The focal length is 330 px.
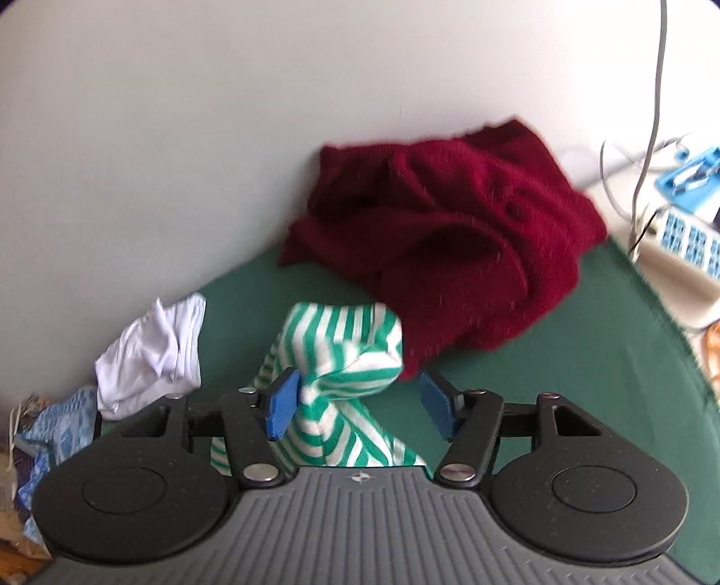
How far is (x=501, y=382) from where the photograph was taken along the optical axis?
20.7 cm

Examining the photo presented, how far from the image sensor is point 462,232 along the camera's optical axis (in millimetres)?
200

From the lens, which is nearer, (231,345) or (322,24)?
(322,24)

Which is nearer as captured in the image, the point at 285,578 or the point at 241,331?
the point at 285,578

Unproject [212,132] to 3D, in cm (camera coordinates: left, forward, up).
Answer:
(15.2, 28.0, 16.5)

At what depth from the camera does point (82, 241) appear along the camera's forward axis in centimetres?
31.8

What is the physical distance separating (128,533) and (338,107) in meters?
0.342

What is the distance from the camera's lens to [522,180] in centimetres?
21.2

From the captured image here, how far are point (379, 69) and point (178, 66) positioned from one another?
191mm

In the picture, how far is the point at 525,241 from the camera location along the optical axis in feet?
0.609

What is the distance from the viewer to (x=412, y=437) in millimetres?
211

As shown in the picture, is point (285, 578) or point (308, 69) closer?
point (285, 578)

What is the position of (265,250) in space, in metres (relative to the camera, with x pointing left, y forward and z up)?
(0.124, 0.406, 0.058)

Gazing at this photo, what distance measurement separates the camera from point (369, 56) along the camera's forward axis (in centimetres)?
25.4

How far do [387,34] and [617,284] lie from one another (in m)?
0.290

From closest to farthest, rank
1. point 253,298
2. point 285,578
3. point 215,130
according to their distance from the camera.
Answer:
point 285,578, point 215,130, point 253,298

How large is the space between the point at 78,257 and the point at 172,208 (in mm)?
176

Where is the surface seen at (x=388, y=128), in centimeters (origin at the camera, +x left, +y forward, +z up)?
(-2.4, 31.7, 17.6)

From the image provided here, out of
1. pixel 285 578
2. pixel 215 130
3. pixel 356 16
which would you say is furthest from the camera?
pixel 215 130

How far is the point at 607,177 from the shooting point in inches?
14.10

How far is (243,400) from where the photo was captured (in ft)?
0.272

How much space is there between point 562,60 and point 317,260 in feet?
1.205

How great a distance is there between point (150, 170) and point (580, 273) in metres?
0.422
